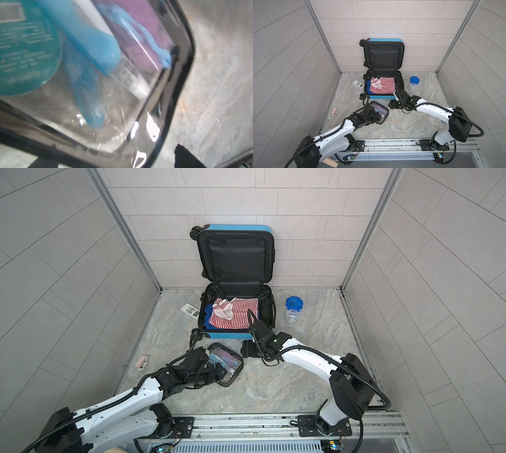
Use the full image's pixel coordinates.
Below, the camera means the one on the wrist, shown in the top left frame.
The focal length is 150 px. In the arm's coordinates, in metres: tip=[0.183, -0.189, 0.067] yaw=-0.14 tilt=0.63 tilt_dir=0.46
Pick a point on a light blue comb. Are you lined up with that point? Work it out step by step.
Light blue comb: at (60, 6)
Spot straight below the gripper: (87, 117)
Gap right in the picture: about -0.024 m
Gap up in the picture: about 0.091 m
Picture right, in the arm's axes = (cos(yaw), sin(yaw)) = (cos(-0.14), sin(-0.14)) = (0.990, -0.140)
Picture up, in the arm's axes = (-sin(yaw), cos(yaw)) = (0.140, 0.990)
Move = gap right * picture right + gap up * picture up = -0.024 * (0.990, -0.140) + 0.091 * (0.140, 0.990) = (-0.011, 0.093) m
Target = tip + move = (0.183, -0.189) + (-0.011, 0.093) = (0.172, -0.096) m
Length of the move = sqrt((-0.011)^2 + 0.093^2) = 0.094 m
Lined up (within 0.02 m)? 0.094 >= 0.02, so no
